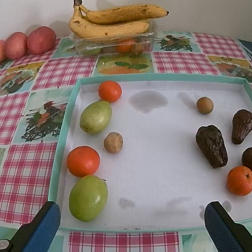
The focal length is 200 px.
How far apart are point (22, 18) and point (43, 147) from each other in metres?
0.458

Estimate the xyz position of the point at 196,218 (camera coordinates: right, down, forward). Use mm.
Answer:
(79, 103, 194)

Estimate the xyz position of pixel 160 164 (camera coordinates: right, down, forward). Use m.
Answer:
(0.043, 0.047, 0.240)

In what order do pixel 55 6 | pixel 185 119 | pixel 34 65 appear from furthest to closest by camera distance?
pixel 55 6 > pixel 34 65 > pixel 185 119

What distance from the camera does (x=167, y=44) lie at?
17.77 inches

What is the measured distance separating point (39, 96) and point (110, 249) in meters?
0.290

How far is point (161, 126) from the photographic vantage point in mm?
276

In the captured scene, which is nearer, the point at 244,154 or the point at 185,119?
the point at 244,154

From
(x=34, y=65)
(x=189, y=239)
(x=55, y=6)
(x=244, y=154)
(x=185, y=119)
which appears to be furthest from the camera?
(x=55, y=6)

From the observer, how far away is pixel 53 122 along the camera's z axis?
304 mm

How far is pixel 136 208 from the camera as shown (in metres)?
0.208

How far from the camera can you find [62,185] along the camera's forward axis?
224 mm

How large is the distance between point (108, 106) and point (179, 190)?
0.144 m

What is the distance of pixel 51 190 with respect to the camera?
0.201 metres

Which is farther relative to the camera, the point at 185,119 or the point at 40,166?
the point at 185,119

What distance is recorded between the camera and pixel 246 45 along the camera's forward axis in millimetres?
466

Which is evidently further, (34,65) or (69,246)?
(34,65)

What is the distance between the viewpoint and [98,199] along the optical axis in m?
0.187

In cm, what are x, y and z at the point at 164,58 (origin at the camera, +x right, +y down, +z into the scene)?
(8.0, -14.4, 39.7)

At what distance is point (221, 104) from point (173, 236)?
0.725 ft

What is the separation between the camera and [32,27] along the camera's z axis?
500mm

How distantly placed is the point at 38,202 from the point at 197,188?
0.652 feet

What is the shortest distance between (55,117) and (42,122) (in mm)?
24
